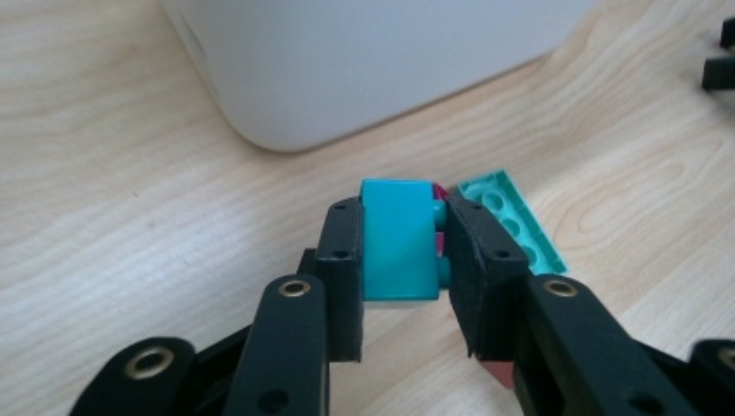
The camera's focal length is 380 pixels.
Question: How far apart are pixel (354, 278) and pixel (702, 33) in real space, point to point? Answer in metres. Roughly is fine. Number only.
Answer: 0.42

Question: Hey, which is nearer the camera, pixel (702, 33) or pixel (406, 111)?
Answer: pixel (406, 111)

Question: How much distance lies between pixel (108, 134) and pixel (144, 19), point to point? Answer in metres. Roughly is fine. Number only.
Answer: 0.09

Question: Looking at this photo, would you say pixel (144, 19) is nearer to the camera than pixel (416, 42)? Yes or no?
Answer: no

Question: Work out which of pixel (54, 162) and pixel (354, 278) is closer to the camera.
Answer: pixel (354, 278)

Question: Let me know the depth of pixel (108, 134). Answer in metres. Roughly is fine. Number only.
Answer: 0.19

